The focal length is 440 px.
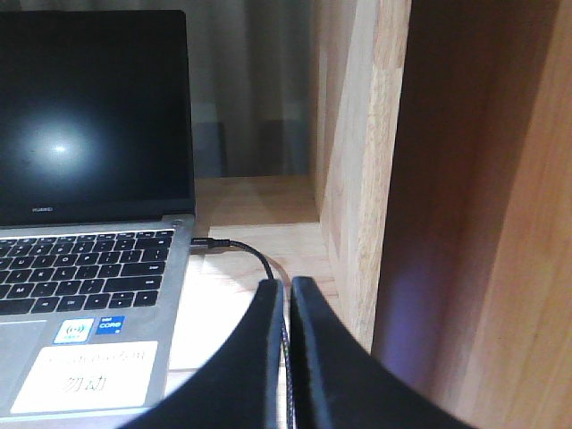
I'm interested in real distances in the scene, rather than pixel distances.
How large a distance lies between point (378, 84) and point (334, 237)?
0.600 ft

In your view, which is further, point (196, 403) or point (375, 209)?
point (375, 209)

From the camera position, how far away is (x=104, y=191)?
0.499 meters

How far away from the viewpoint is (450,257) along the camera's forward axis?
45.1cm

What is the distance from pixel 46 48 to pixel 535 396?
0.563 metres

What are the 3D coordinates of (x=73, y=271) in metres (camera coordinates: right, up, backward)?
(-0.203, -0.069, -0.426)

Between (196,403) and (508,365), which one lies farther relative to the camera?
(508,365)

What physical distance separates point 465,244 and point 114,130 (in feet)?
1.255

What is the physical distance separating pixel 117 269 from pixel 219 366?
0.387 m

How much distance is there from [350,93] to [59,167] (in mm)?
352

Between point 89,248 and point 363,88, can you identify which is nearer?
point 363,88

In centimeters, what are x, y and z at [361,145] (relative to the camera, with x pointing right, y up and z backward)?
(4.6, 3.4, -27.8)

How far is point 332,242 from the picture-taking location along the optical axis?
1.337 ft

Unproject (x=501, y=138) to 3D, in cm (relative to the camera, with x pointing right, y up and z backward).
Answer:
(17.1, 4.8, -35.8)

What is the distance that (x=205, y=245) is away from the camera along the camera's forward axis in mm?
465

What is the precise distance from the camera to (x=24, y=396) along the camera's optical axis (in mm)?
302

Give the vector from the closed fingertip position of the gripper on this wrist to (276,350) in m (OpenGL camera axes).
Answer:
(-0.002, 0.001, 0.036)

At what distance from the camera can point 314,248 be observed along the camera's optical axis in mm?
457

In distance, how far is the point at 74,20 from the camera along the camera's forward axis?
0.484 metres

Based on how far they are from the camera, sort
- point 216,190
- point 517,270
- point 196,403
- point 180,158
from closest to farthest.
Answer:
point 196,403
point 517,270
point 180,158
point 216,190

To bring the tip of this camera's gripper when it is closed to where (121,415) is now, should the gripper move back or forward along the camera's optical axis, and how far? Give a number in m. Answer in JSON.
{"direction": "forward", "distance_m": 0.135}

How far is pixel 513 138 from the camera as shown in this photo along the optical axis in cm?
34.5

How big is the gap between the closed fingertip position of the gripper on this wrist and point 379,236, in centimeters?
18.7

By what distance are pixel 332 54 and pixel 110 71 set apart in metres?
0.258

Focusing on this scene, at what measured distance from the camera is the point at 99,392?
30.8cm

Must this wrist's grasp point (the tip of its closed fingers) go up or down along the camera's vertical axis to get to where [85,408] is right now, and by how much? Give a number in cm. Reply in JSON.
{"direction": "down", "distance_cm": 11.0}

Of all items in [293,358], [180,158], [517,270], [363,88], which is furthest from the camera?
[180,158]
